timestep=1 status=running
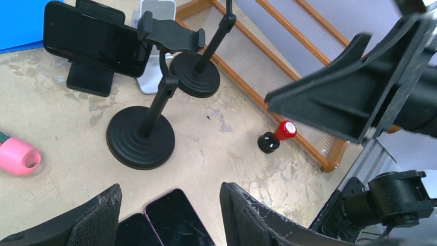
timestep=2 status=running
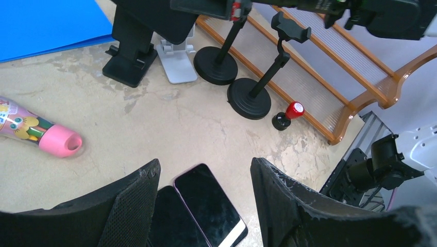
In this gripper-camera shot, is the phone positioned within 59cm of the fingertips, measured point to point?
yes

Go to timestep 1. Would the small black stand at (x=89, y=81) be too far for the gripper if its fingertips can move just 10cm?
yes

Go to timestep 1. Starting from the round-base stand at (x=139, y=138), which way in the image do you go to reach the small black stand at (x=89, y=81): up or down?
up

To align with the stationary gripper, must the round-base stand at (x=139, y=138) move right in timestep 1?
yes

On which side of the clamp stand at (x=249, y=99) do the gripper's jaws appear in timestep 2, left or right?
left

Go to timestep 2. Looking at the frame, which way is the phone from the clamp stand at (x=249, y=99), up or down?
down

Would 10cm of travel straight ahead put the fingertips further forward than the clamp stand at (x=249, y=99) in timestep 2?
no

